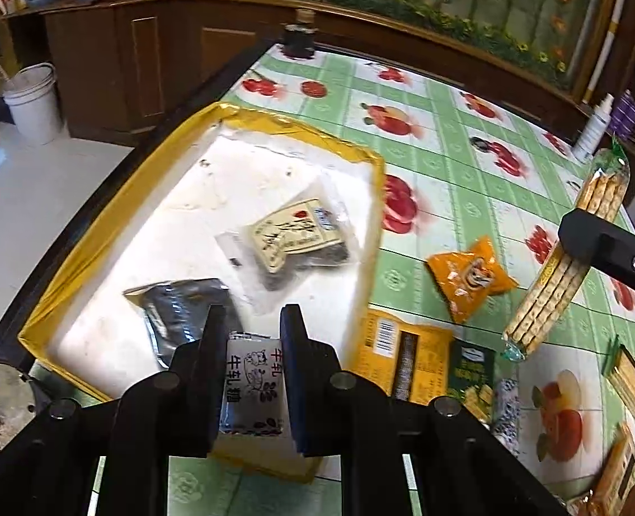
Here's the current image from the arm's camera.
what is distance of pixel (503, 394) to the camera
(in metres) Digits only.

0.223

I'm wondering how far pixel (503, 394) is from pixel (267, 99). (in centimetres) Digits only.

43.8

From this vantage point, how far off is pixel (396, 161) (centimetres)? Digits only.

39.8

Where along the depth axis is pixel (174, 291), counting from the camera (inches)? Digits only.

8.2

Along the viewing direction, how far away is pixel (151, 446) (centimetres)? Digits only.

5.6

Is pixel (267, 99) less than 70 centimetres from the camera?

Yes.

